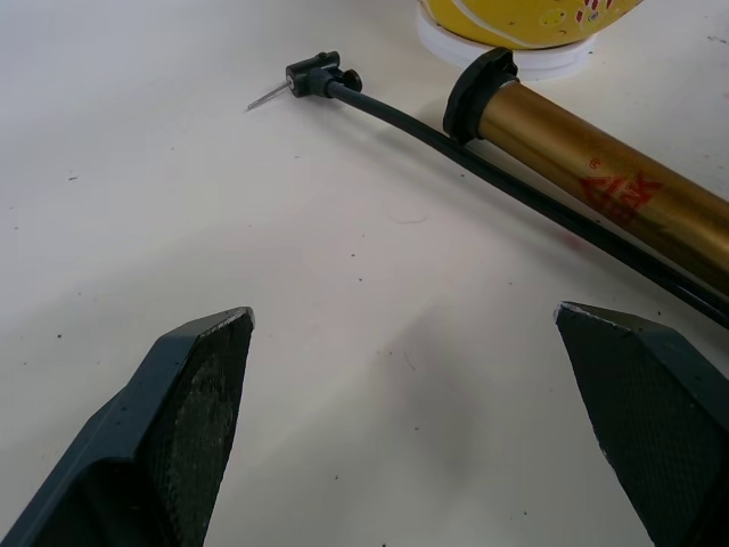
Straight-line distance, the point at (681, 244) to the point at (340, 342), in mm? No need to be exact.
About 124 millimetres.
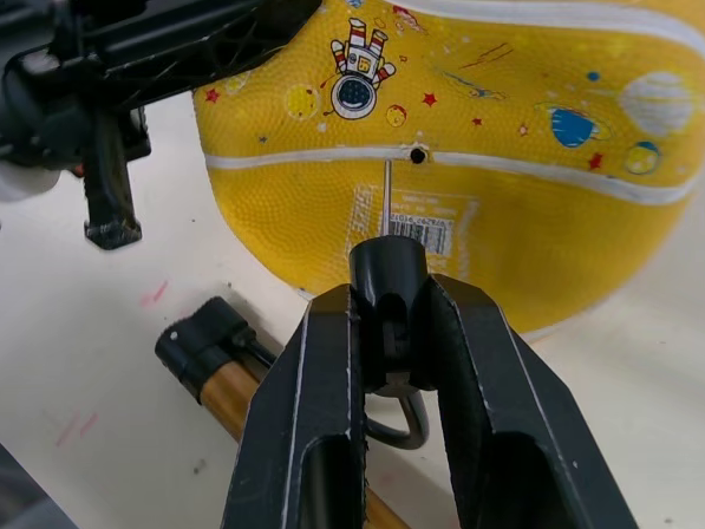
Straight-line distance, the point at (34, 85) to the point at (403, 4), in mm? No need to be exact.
About 103 millimetres.
